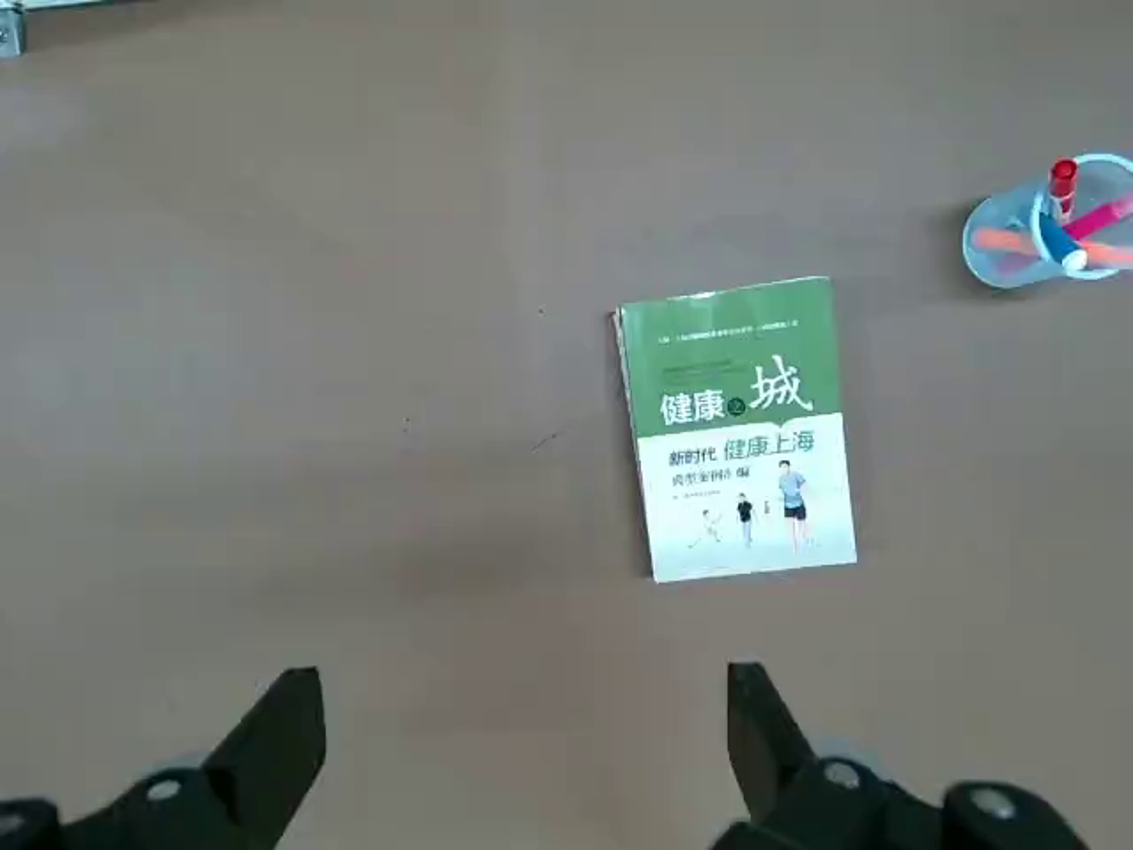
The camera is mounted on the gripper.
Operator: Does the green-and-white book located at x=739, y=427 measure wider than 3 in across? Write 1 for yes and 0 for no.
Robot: 1
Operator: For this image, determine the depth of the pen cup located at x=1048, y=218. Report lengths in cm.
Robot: 52.5
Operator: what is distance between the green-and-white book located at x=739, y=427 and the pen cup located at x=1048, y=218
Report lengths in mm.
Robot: 284
